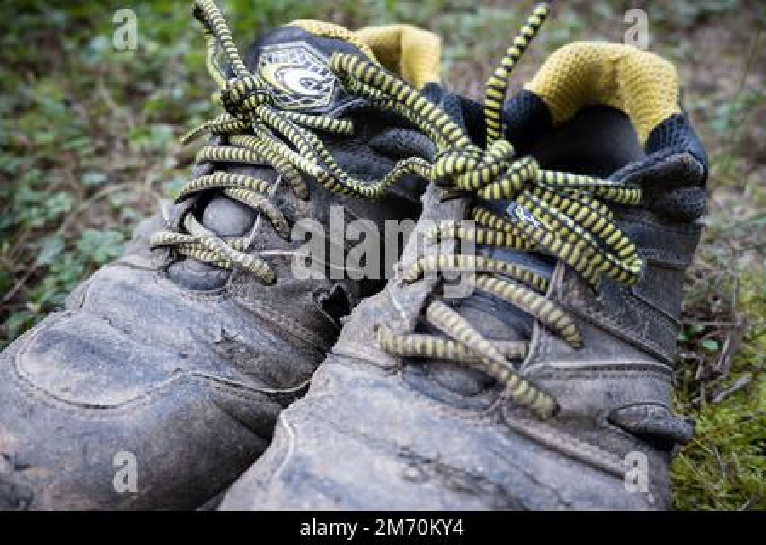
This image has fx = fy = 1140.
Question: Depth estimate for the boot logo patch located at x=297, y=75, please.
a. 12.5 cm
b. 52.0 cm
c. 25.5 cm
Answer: b. 52.0 cm

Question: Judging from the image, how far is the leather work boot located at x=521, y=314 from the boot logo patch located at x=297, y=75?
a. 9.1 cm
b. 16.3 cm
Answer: b. 16.3 cm

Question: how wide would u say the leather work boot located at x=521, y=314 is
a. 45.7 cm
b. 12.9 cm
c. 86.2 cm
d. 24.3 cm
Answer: b. 12.9 cm

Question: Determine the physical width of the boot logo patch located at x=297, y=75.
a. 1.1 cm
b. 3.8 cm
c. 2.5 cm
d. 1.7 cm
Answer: b. 3.8 cm

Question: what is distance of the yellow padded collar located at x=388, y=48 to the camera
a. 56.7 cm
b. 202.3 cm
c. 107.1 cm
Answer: a. 56.7 cm

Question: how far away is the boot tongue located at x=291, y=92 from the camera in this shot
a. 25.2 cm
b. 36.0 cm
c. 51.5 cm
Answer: c. 51.5 cm

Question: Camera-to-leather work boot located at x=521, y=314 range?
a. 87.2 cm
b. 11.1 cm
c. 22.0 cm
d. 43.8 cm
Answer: d. 43.8 cm

